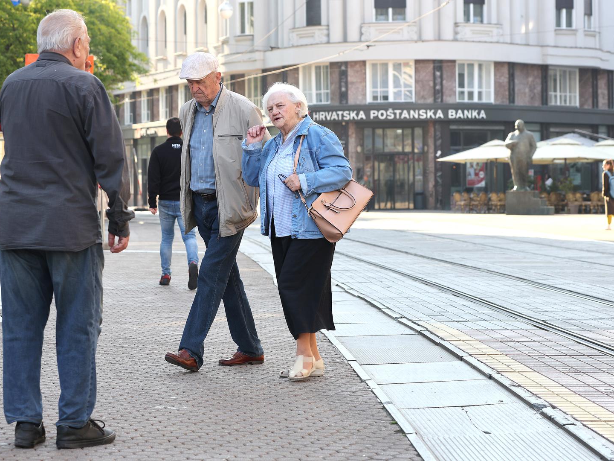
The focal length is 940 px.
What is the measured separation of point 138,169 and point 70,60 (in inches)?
1956

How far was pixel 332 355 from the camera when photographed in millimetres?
6237

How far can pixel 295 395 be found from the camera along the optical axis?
5118 mm

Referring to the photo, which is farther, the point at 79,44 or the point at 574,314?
the point at 574,314

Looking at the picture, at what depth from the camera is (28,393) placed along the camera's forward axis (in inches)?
160

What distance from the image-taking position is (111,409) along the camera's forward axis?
475 centimetres

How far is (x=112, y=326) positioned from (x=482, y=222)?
20231mm

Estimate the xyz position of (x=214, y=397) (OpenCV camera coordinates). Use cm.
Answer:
(-50, 90, 504)

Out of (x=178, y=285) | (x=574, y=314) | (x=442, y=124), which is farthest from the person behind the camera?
(x=442, y=124)

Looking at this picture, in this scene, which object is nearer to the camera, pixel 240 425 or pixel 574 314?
pixel 240 425

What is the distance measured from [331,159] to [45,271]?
76.7 inches

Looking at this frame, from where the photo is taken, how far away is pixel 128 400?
4955mm

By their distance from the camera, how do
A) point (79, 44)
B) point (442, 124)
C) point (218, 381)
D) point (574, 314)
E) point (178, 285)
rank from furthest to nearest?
point (442, 124), point (178, 285), point (574, 314), point (218, 381), point (79, 44)

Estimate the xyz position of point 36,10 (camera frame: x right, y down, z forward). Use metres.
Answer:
(-8.98, -7.27, 31.16)

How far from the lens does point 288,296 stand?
5.46 meters

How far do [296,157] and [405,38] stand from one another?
36.8m

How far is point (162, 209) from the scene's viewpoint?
10.6m

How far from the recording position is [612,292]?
31.4ft

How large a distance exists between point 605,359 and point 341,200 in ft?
6.69

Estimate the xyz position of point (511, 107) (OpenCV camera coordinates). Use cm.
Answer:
(915, -549, 4195)

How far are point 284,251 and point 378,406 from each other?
1211mm

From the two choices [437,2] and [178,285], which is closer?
[178,285]

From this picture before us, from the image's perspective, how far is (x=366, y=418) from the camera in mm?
4545
